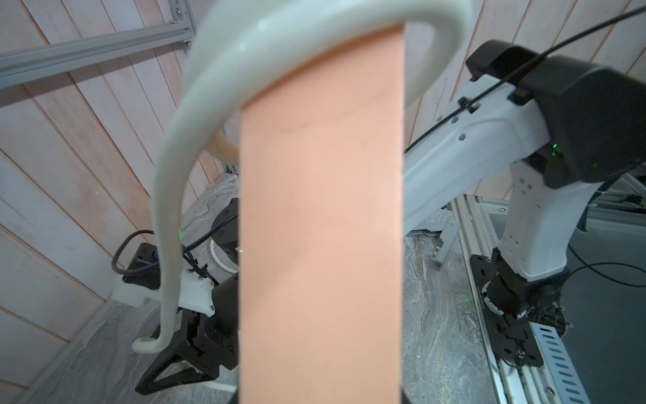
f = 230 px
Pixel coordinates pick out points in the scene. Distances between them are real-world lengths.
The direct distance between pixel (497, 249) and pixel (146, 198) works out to 72.9 centimetres.
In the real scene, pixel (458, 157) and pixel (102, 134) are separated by 59.5 centimetres, point to point.
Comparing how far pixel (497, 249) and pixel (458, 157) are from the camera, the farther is pixel (497, 249).
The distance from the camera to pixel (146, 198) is 53.5 centimetres.
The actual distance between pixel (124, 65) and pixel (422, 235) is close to 73.8 centimetres.
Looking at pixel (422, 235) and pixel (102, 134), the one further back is pixel (422, 235).
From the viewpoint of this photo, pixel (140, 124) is 50.1 centimetres away.
